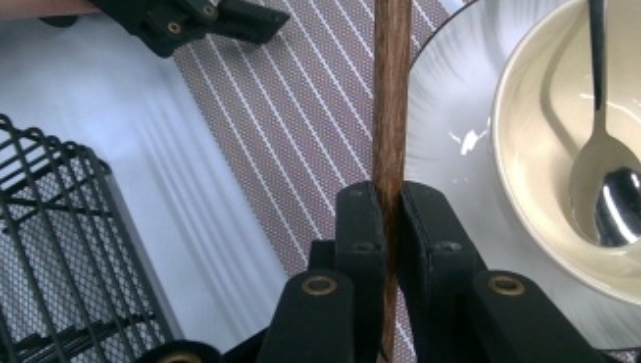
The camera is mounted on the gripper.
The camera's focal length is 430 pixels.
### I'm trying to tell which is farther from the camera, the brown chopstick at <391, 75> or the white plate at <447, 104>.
white plate

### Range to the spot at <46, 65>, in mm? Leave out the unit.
280

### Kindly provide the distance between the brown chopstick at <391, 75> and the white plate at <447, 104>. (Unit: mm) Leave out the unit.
145

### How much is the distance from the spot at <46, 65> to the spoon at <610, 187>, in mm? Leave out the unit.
321

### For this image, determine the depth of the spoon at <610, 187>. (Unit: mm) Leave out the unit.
169

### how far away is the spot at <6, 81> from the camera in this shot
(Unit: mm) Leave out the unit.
282

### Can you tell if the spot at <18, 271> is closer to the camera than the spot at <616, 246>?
No

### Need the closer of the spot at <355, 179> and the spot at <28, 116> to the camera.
spot at <355, 179>

